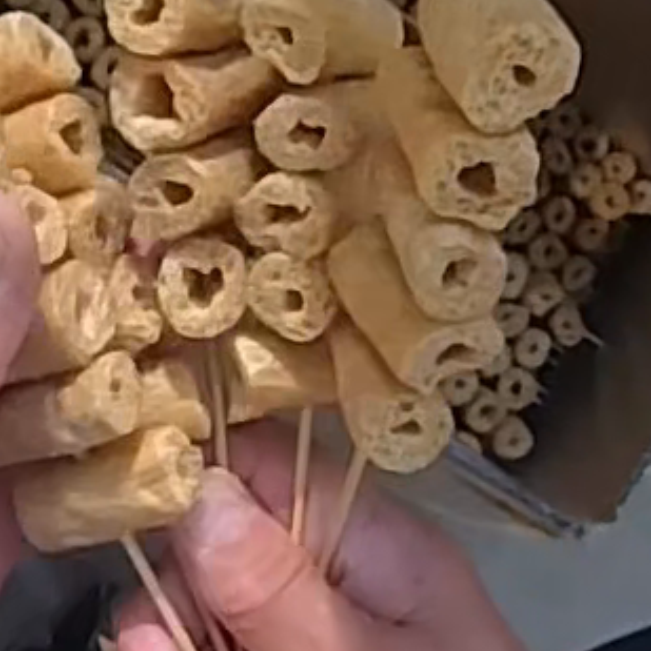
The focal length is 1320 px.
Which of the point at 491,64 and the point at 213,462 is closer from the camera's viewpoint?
the point at 491,64

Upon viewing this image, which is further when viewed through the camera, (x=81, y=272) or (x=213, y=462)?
(x=213, y=462)

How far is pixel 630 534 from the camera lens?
865 millimetres

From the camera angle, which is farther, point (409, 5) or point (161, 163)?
point (409, 5)

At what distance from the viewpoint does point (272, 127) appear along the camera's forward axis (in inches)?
9.97

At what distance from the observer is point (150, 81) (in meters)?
0.252

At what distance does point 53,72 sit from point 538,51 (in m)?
0.106

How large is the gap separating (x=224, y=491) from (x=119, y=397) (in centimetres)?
4.2

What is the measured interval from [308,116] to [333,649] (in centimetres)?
11.1

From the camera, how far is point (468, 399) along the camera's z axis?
62.2 centimetres

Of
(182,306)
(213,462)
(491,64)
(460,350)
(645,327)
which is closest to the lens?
(491,64)

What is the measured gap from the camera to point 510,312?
0.629m

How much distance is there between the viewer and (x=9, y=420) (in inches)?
10.51

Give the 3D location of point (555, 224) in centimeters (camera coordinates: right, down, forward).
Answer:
(11.7, -5.2, 67.2)

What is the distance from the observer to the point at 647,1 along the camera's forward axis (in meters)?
0.653

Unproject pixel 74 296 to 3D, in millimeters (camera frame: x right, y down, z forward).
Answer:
(-49, -6, 257)

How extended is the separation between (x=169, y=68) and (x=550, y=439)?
417 mm

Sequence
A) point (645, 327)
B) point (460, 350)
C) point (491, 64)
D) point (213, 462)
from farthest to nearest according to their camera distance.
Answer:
1. point (645, 327)
2. point (213, 462)
3. point (460, 350)
4. point (491, 64)

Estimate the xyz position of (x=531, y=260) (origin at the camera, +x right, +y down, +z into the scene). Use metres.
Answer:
(0.106, -0.033, 0.672)

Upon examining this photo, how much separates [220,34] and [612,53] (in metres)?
0.454

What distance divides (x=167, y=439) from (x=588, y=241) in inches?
17.34

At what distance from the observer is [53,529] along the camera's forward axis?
0.276 meters

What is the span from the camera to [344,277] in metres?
0.255
